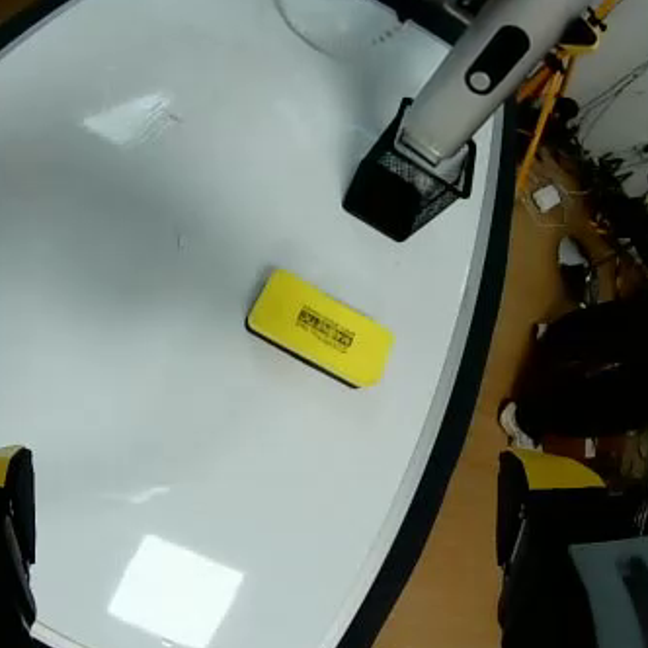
Determine the length of the yellow eraser located at (305,323).
a: 0.058 meters
b: 0.201 meters
c: 0.107 meters
d: 0.031 meters
=> c
gripper aperture needed for the yellow eraser located at (305,323)?
a: 0.222 meters
b: 0.083 meters
c: 0.051 meters
d: 0.136 meters
=> c
Guess how far the yellow eraser located at (305,323) is from the lens.
a: 0.588 meters
b: 0.301 meters
=> b
